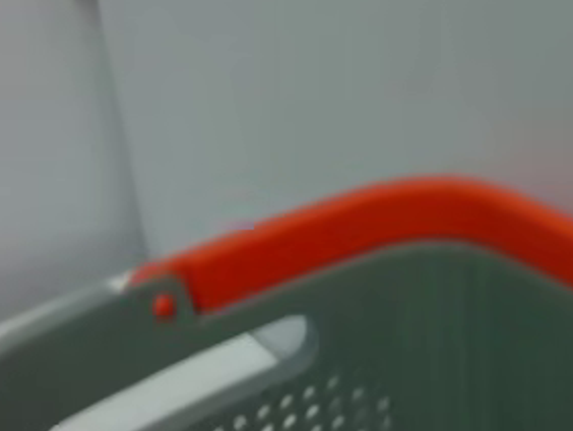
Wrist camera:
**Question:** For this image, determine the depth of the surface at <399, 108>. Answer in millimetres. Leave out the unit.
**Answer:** 519

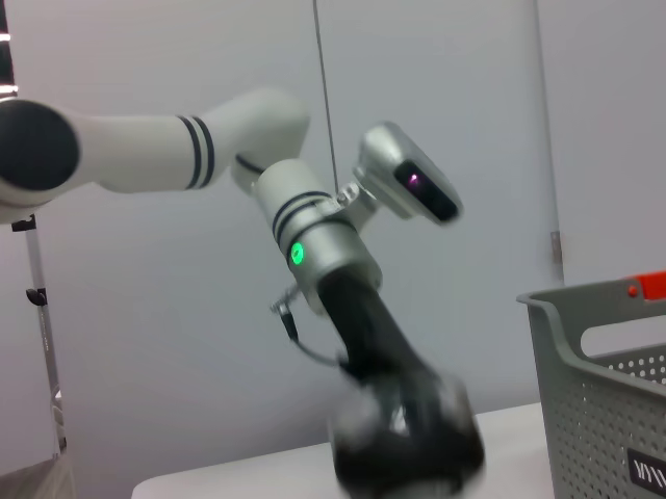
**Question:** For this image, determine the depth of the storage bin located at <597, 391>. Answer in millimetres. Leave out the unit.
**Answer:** 424

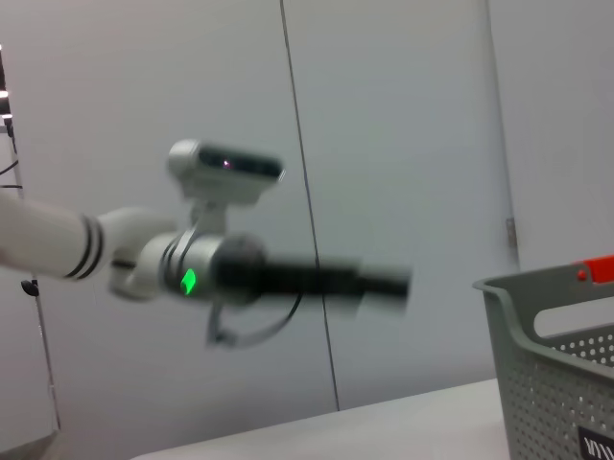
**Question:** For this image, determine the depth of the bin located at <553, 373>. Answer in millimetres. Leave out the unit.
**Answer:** 413

